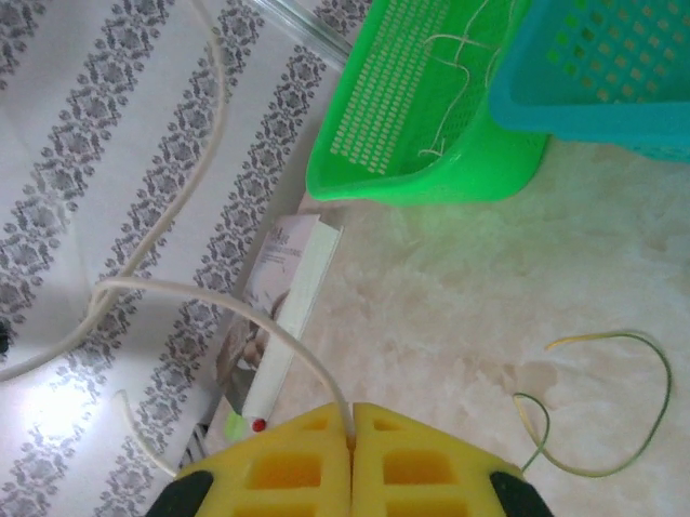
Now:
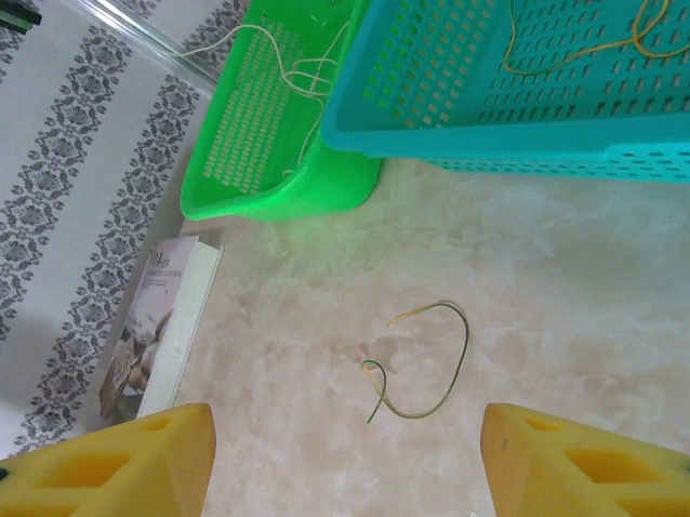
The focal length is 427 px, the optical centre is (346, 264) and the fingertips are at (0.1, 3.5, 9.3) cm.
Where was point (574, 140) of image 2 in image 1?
out of view
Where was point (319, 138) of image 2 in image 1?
[484, 114]
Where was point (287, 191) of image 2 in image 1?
[435, 177]
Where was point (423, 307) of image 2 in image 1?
[598, 334]
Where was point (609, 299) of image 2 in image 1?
out of view
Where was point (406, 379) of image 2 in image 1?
[568, 420]
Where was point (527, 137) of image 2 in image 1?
out of view
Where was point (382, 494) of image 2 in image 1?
out of view
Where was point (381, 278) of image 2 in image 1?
[537, 287]
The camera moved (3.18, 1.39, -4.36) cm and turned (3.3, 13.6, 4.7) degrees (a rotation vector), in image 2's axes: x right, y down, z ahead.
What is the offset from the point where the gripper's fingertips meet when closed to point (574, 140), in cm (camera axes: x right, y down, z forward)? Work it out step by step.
Match in image 1: out of view, so can't triangulate
Depth by eye ~ 16.2 cm
Right of the camera ~ 8.8 cm
Down from the camera ~ -4.8 cm
From the fingertips = (right, down, depth) - fingertips = (8.8, -4.8, 16.2) - (0.1, 3.5, 9.3) = (8.7, -8.3, 6.9) cm
Would closing now pinch that exact spot? no
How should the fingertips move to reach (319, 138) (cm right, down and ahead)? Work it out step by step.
Match in image 1: (484, 114)
Lens distortion: small
With the camera's turn undone = (484, 114) rotated by (-3.3, -13.6, -4.7) degrees = (366, 141)
Disparity in x = 366 - 319 = 47 px
Pixels from centre = 366 - 346 = 20 px
Depth = (focal length * move right - pixels from centre * move ahead) / disparity = (427 * 3.18 - 20 * (-4.36)) / 47 = (1357.86 - (-87.2)) / 47 = 1445.06 / 47 = 30.7 cm
Right of the camera = (x - centre x) * depth / focal length = (319 - 346) * 30.7 / 427 = -1.9 cm
Down from the camera = (y - centre y) * depth / focal length = (138 - 264) * 30.7 / 427 = -9.1 cm
From the fingertips = (right, down, depth) - fingertips = (-1.9, -9.1, 30.7) - (0.1, 3.5, 9.3) = (-2.0, -12.6, 21.4) cm
Would closing now pinch that exact spot? no
